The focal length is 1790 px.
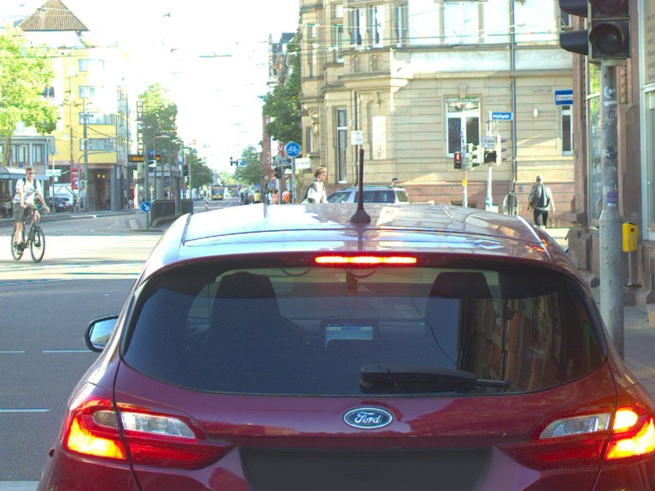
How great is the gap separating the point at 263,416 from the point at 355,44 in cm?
6608

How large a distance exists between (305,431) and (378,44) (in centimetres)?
5967

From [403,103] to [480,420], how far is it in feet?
193

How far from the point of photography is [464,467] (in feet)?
13.9

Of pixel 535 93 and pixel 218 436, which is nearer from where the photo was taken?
pixel 218 436

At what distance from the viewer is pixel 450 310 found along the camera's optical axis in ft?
14.0

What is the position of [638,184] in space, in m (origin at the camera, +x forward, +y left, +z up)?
(19.80, -3.45, 0.68)

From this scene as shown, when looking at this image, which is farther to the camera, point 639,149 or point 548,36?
point 548,36

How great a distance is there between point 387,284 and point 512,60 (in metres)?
58.6

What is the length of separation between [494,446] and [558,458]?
0.16m

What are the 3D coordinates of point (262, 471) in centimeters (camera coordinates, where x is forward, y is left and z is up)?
(419, 15, -53)

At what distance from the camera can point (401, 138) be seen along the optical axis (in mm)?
62962

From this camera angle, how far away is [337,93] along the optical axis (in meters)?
77.4

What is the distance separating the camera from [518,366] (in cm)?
430

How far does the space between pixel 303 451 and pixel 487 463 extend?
0.43 meters

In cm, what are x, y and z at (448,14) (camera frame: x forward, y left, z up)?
(6247, -423, 804)

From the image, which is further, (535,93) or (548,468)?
(535,93)

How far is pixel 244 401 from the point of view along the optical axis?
4.22 meters

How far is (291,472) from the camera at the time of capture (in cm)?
422

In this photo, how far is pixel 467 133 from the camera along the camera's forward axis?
68402 mm

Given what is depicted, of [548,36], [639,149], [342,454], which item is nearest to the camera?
[342,454]

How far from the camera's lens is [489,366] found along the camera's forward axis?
14.4 ft

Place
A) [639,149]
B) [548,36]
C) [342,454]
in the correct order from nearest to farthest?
[342,454], [639,149], [548,36]
